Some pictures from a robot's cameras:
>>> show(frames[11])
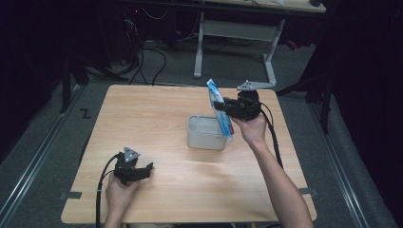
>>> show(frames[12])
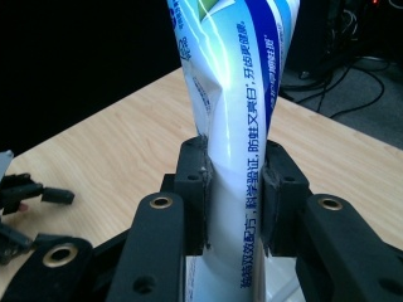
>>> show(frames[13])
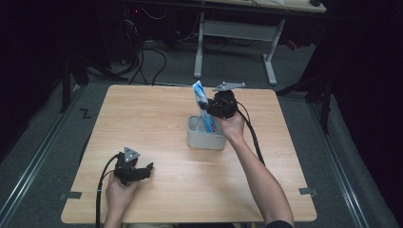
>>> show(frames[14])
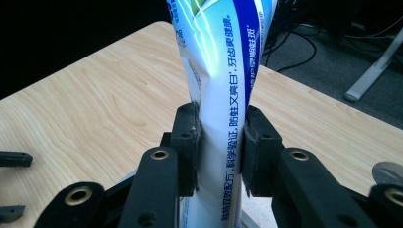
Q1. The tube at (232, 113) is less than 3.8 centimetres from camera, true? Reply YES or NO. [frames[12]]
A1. NO

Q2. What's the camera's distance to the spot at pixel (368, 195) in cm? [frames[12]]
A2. 33.6 centimetres

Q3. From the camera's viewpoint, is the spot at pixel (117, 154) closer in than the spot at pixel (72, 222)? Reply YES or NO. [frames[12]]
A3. NO

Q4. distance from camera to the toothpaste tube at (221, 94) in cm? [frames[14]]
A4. 8.1 centimetres

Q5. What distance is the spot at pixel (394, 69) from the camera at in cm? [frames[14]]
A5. 136.5 centimetres

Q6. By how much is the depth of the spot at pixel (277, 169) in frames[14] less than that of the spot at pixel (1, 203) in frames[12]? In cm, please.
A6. 25.6 centimetres

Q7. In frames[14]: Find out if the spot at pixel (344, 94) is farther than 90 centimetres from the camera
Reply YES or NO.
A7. YES

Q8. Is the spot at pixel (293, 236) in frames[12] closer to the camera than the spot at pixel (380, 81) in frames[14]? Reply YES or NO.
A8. YES

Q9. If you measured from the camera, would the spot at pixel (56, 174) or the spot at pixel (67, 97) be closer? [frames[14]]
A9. the spot at pixel (56, 174)

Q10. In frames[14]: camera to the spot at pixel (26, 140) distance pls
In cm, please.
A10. 32.3 centimetres

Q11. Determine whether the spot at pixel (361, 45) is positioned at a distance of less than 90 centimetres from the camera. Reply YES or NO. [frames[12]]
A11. NO

